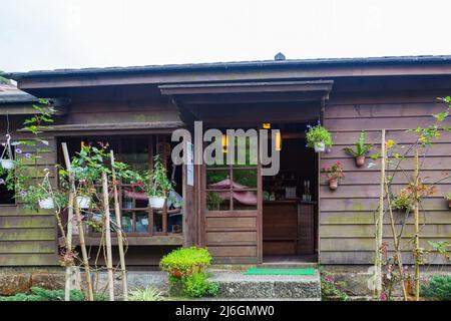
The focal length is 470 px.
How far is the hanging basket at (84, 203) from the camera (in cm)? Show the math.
Edges: (76, 200), (90, 200)
Real span ~ 17.3 cm
Span in the image = 90 - 76 = 14 px
Depth = focal length * real span / span in the image = 470 * 17.3 / 14 = 580.8 cm
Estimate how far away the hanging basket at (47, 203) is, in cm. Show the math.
Edges: (38, 203), (54, 203)
Real span ~ 22.2 cm
Span in the image = 54 - 38 = 16 px
Depth = focal length * real span / span in the image = 470 * 22.2 / 16 = 652.1 cm
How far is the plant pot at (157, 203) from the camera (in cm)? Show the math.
Edges: (148, 201), (165, 201)
Real span ~ 24.3 cm
Span in the image = 165 - 148 = 17 px
Depth = focal length * real span / span in the image = 470 * 24.3 / 17 = 671.8 cm
